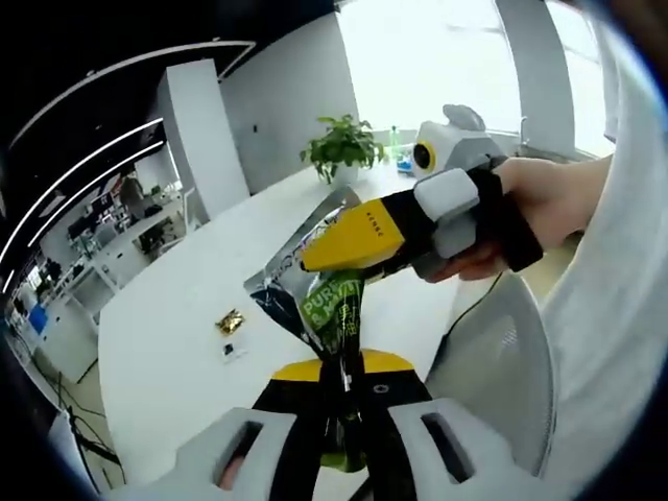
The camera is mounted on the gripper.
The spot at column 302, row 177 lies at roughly 1.4 m from the camera.
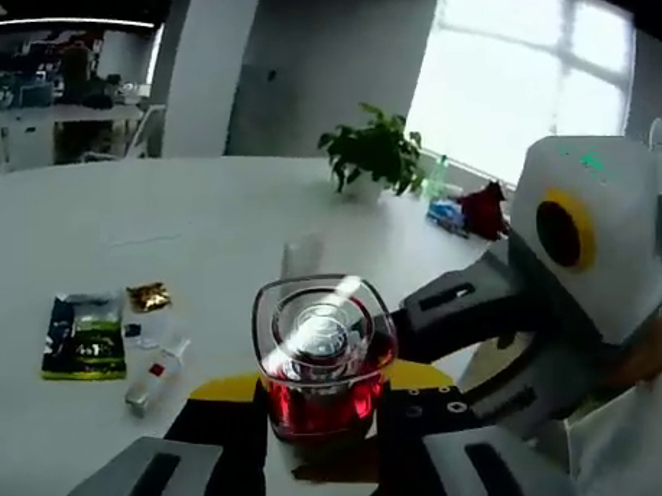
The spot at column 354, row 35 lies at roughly 2.4 m from the camera.
